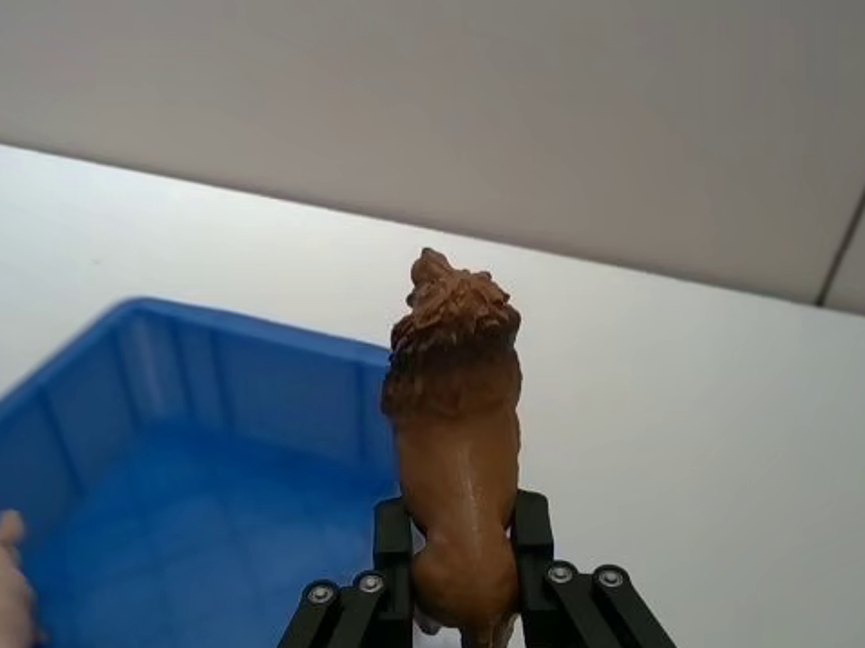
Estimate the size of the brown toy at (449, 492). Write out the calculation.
True size ≈ 8.0 cm
Edge pixels: (447, 625), (453, 268)
Apparent size = sqrt((453 - 447)^2 + (625 - 268)^2) = 357 px
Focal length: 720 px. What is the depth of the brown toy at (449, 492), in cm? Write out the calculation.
Distance = focal length * true size / apparent size = 720 * 8.0 / 357 = 16.1 cm
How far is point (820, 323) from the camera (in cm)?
48.1
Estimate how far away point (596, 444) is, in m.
0.387
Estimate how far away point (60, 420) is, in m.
0.306
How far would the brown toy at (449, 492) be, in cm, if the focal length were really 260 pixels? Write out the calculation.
Distance = focal length * true size / apparent size = 260 * 8.0 / 357 = 5.8 cm
